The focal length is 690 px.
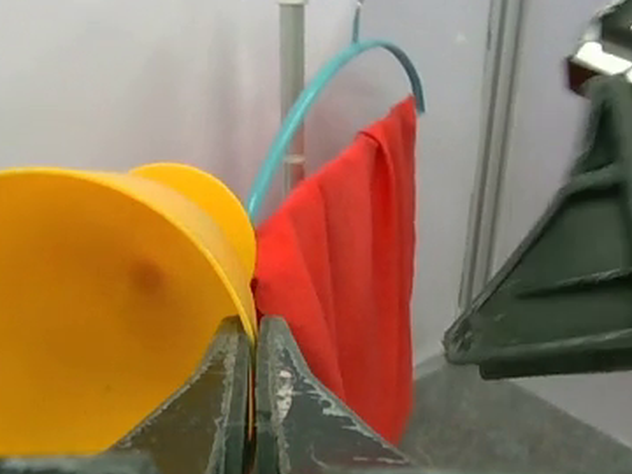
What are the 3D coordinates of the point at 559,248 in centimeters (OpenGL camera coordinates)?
(9.2, -0.4, -26.6)

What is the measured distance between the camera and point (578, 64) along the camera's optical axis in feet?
1.084

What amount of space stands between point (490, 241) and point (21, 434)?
86.8cm

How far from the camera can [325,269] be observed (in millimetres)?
512

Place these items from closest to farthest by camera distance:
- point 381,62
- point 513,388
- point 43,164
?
point 43,164 → point 381,62 → point 513,388

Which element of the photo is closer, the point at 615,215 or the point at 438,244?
the point at 615,215

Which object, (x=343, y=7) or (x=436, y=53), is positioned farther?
(x=436, y=53)

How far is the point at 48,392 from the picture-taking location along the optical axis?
174mm

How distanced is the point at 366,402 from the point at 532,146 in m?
0.451

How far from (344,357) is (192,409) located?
48.4 centimetres

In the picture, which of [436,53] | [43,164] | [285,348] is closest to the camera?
[285,348]

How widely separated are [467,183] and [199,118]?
1.468 feet

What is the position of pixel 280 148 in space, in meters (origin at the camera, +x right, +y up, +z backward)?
(-0.025, 0.060, -0.462)

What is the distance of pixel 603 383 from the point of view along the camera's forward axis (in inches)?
34.92

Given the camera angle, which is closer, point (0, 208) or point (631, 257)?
point (0, 208)

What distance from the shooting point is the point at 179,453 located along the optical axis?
7.7 centimetres

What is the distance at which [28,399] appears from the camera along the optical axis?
0.170 metres

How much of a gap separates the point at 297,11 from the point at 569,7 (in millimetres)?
412

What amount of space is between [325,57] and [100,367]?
1.858ft

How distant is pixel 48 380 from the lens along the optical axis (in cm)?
17.5

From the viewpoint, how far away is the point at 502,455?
0.808m

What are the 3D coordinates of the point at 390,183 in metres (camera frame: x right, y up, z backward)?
(0.065, 0.047, -0.616)

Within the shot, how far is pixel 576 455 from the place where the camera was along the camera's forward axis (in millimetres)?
814
